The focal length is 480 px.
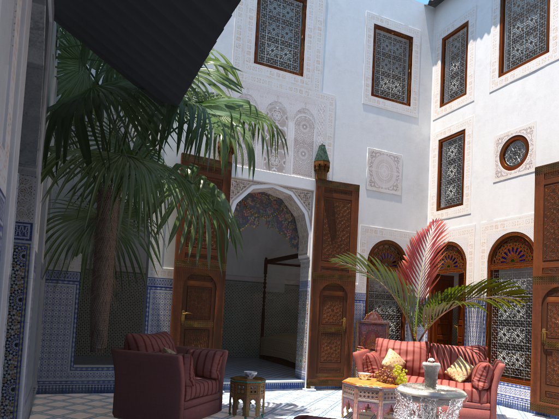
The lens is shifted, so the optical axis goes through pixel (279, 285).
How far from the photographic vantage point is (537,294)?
15.8ft

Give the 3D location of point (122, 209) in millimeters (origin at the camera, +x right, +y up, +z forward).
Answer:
(-865, 415, 2636)

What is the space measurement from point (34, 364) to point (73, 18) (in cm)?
246

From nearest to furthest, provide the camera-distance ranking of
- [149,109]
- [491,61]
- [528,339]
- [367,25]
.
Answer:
[149,109] → [491,61] → [367,25] → [528,339]

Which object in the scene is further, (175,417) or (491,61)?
(491,61)

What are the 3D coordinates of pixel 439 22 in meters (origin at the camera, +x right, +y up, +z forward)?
(2.21, 3.62, 6.60)

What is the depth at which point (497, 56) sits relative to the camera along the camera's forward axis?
18.5 feet

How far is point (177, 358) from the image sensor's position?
3.47 metres

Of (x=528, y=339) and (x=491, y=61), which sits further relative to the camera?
(x=528, y=339)

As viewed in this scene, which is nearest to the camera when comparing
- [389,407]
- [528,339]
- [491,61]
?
[389,407]

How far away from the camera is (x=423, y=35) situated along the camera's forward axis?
6.61m

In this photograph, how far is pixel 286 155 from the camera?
18.6ft

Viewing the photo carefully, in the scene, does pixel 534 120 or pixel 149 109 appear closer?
pixel 149 109

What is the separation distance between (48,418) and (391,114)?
5344mm

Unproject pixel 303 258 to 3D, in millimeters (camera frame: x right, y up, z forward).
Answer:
(300, 330, 5909)

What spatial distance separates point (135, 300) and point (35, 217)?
5.21 m

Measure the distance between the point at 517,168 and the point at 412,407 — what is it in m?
3.70

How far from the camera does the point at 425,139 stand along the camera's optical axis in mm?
6569

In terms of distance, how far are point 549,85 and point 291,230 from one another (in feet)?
10.4

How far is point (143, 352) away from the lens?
3.59 m

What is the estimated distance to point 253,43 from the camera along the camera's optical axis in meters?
5.55

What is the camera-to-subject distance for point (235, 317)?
826 cm

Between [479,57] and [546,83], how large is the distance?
1159 millimetres
